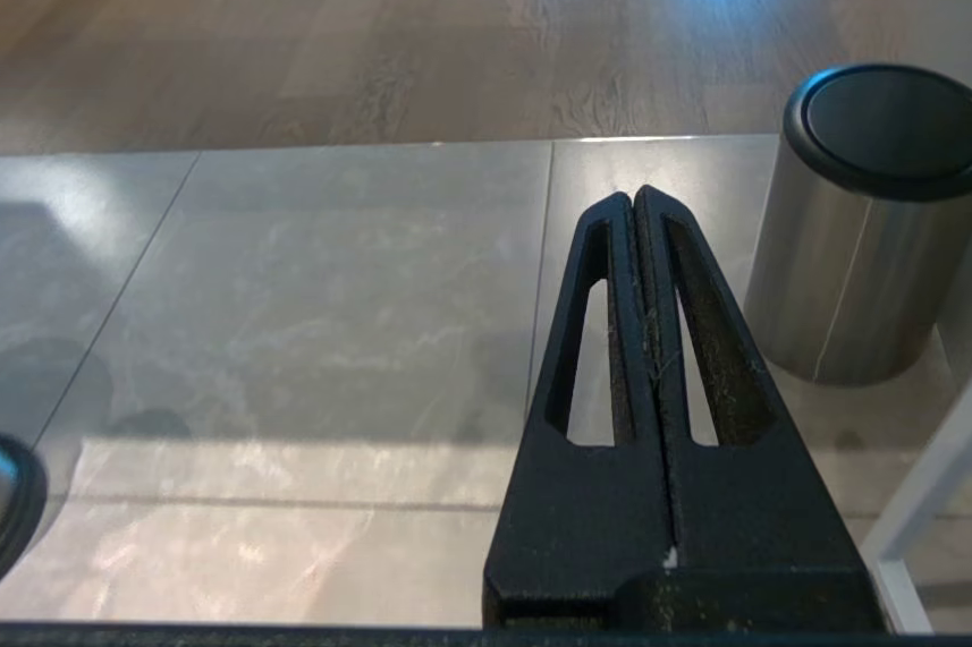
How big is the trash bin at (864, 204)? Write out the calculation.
Physical span ≈ 35.6 cm
Edge pixels: (792, 372), (923, 69)
Span in pixels = √((923 − 792)² + (372 − 69)²) = 330 px
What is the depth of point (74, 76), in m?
1.368
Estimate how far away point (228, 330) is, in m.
0.954
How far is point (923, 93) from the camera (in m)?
0.715
